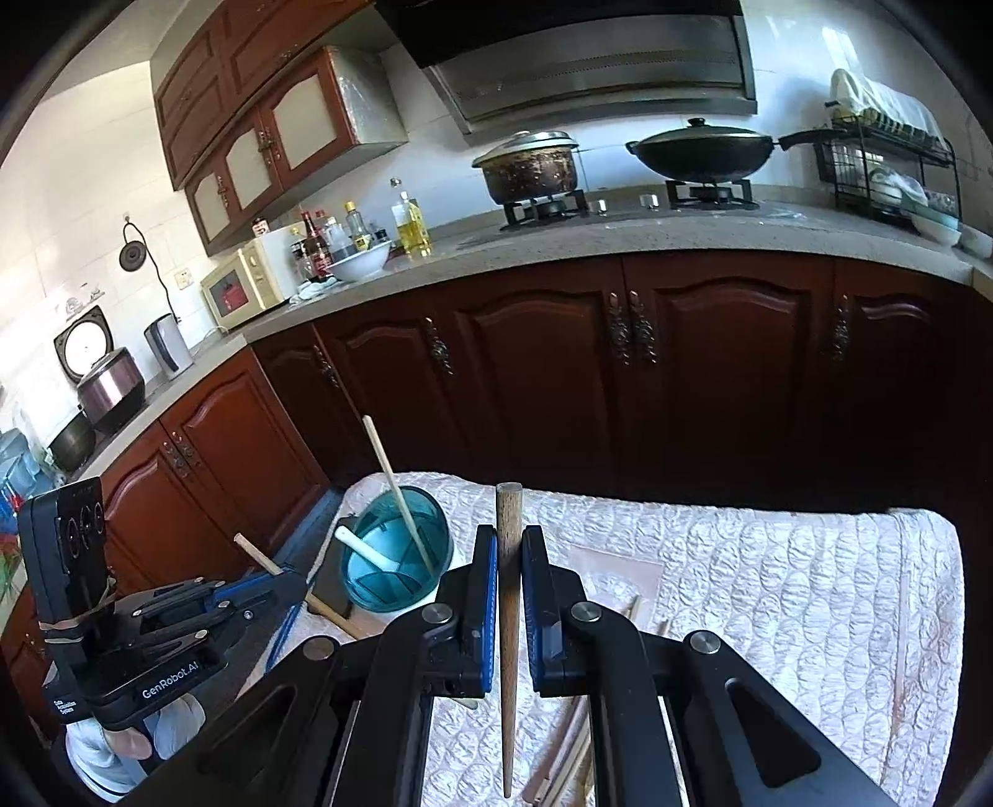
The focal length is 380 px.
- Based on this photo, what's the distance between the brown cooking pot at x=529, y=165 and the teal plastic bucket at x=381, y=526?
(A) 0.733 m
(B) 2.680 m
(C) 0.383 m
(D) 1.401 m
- (A) 0.733 m
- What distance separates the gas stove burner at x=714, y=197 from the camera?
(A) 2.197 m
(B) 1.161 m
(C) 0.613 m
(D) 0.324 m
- (C) 0.613 m
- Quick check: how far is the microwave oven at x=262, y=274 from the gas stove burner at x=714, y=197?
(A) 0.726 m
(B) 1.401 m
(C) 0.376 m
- (B) 1.401 m
